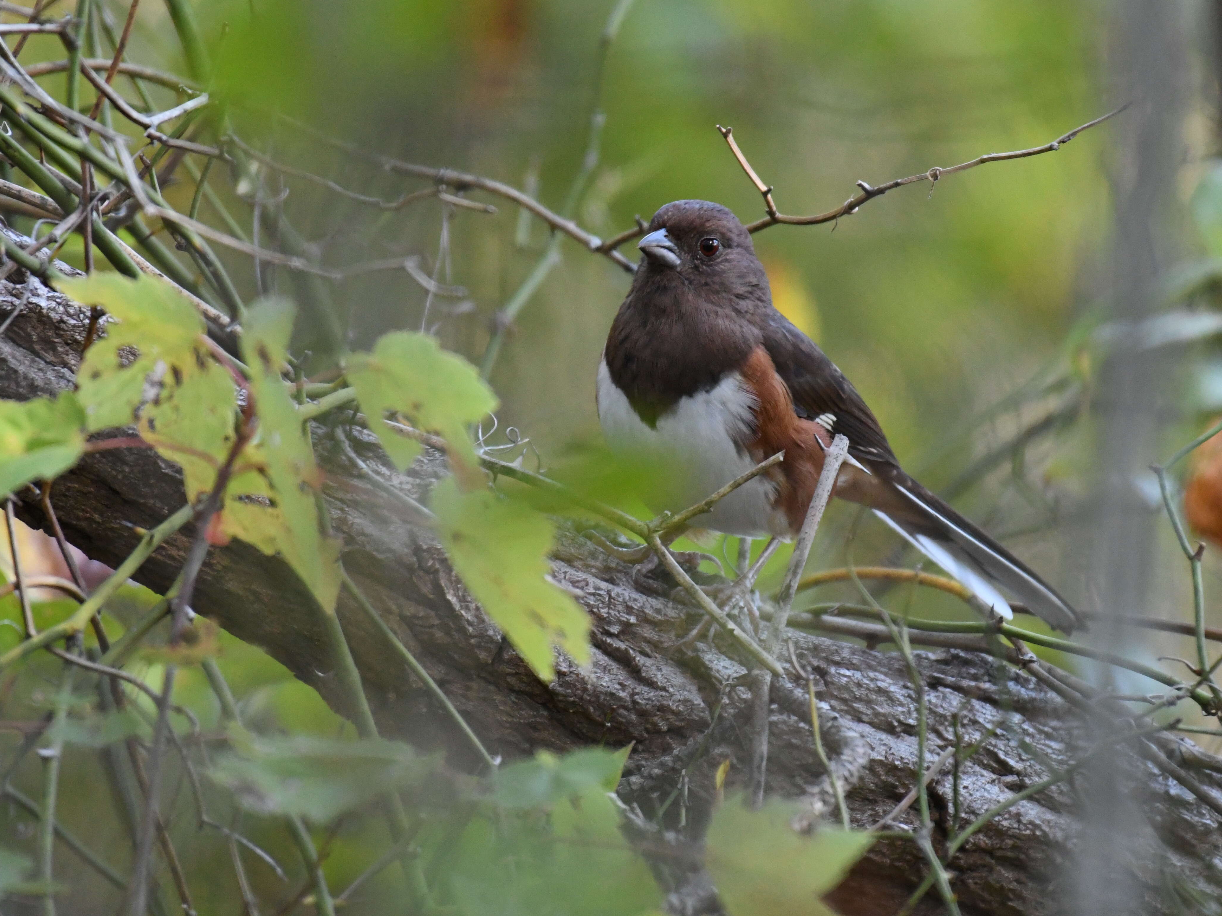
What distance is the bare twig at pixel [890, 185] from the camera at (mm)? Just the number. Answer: 412
